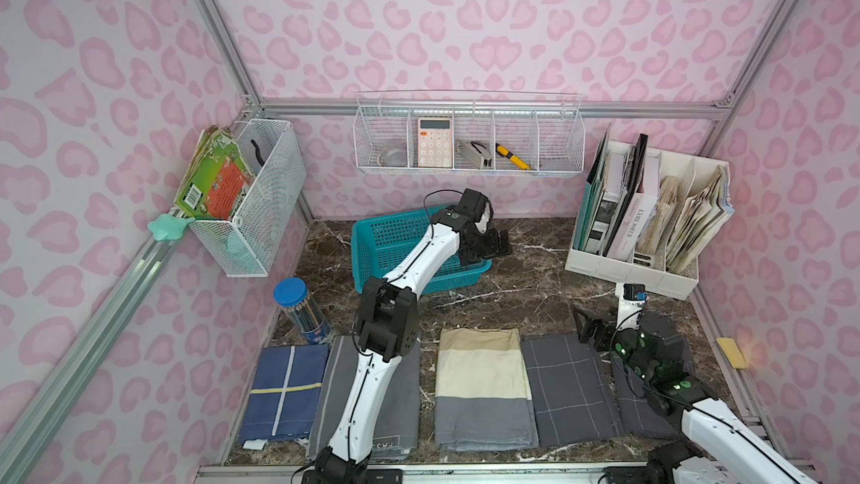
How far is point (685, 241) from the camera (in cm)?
99.9
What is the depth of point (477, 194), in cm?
84.6
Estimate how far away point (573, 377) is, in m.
0.881
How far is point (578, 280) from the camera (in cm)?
107.7
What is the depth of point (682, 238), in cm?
98.0
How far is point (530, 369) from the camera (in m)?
0.888
